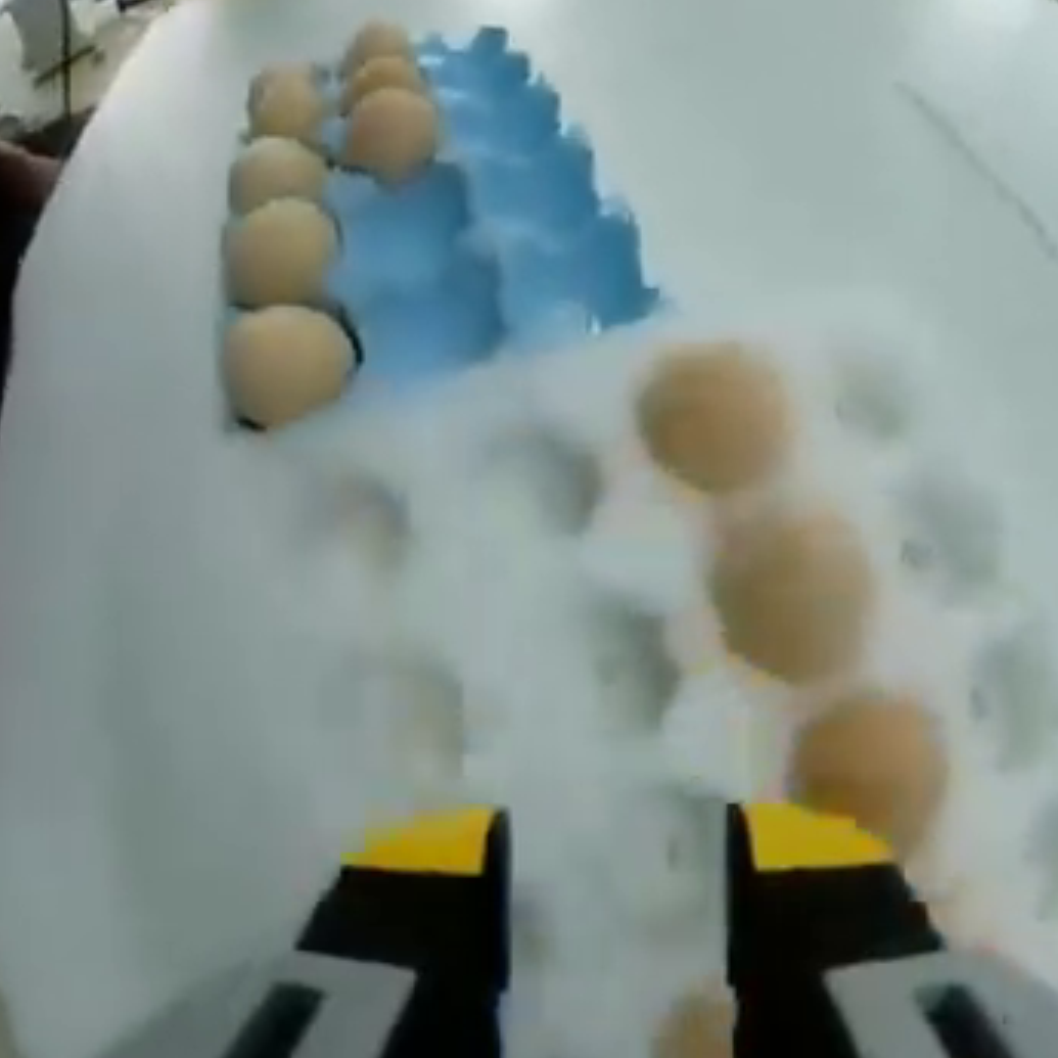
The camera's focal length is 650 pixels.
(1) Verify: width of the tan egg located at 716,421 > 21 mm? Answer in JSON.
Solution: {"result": true}
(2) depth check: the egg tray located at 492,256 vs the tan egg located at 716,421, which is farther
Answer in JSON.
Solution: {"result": "egg tray"}
